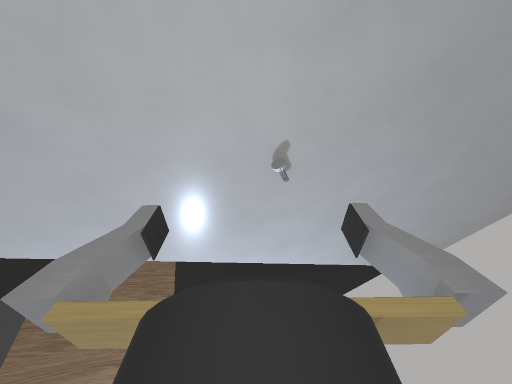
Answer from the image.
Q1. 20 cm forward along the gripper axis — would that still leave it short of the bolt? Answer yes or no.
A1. No.

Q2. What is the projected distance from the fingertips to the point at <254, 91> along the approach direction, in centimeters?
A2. 7.3 cm.

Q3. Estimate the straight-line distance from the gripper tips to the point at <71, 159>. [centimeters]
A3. 14.6 cm.

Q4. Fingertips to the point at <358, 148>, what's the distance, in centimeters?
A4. 15.7 cm.

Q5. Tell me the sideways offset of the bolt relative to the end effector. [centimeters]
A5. 2.3 cm to the right.

